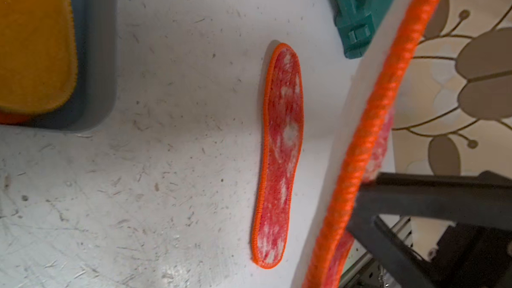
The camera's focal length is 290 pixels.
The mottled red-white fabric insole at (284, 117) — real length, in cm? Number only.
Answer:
24.3
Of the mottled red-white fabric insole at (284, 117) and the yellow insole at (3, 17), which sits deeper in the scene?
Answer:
mottled red-white fabric insole
